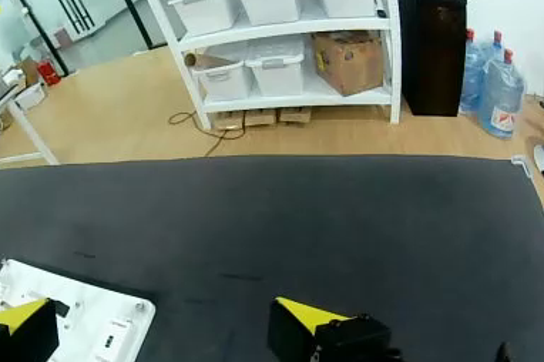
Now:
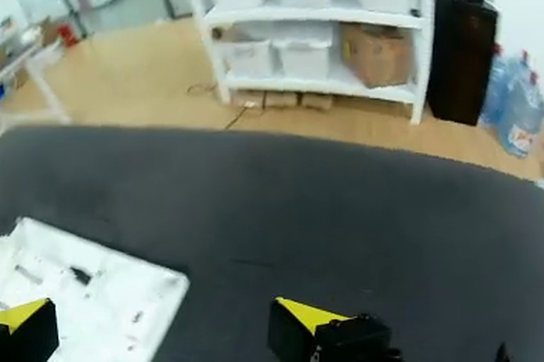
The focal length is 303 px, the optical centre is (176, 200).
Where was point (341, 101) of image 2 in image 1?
[319, 113]
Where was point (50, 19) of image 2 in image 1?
[31, 58]
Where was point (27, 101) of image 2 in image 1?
[13, 144]
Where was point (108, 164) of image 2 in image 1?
[83, 201]
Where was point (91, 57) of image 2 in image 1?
[73, 94]
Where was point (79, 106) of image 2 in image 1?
[63, 145]
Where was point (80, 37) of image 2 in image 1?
[61, 75]
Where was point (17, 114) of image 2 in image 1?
[4, 157]
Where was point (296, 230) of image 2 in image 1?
[257, 248]
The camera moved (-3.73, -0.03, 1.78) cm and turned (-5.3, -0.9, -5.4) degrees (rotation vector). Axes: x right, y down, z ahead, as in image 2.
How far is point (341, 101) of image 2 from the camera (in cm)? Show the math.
In image 1: (319, 113)
Lens distortion: too large to triangulate
Depth ≈ 135.7 cm
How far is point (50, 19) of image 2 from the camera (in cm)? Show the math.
In image 1: (31, 58)
Lens distortion: too large to triangulate
Depth ≈ 318.7 cm
